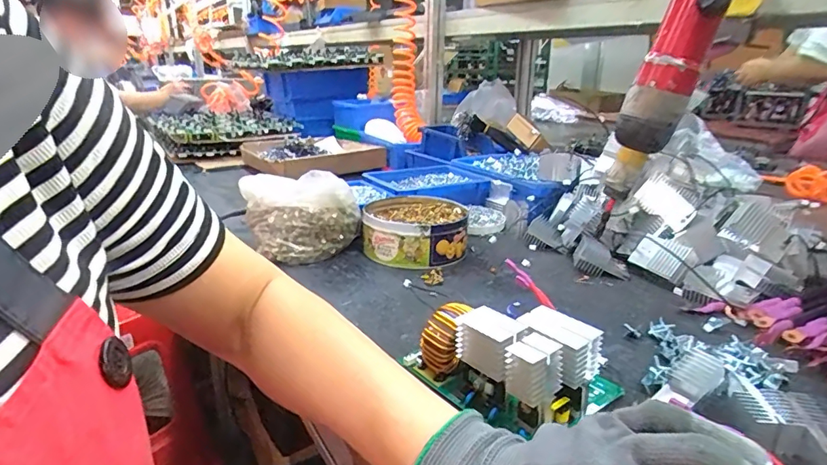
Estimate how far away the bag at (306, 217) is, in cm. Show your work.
Edge pixels: (245, 217), (361, 217)
Physical span: about 16.7 cm
Span in pixels = 361 - 245 = 116 px
Focal length: about 490 px
Depth = focal length * physical span / span in pixels = 490 * 16.7 / 116 = 70.5 cm
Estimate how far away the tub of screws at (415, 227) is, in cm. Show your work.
Edge pixels: (362, 231), (467, 231)
Physical span: about 15.3 cm
Span in pixels = 467 - 362 = 105 px
Depth = focal length * physical span / span in pixels = 490 * 15.3 / 105 = 71.4 cm
